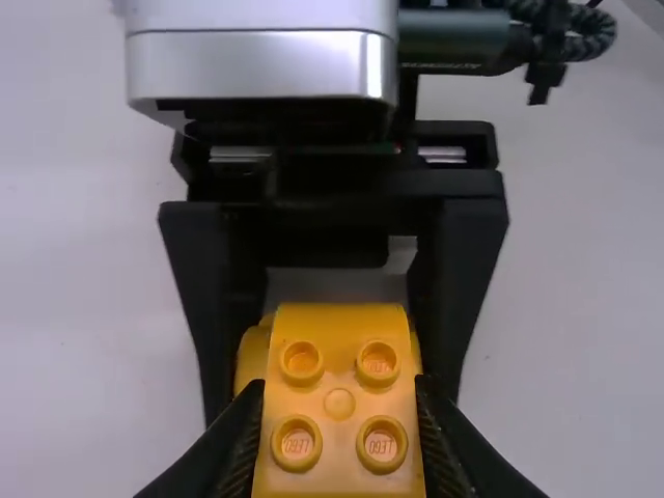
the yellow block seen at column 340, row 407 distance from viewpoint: 84mm
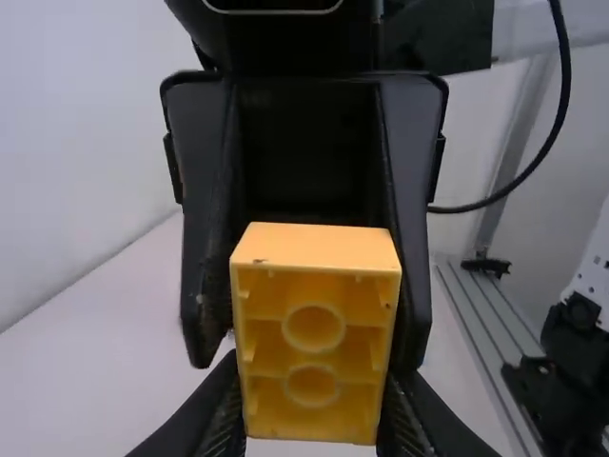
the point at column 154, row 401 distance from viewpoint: 428mm
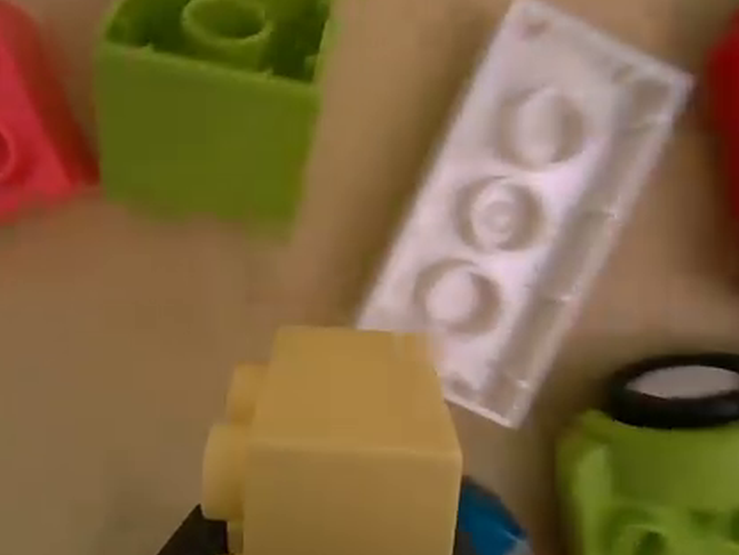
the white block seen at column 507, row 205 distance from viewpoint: 113mm
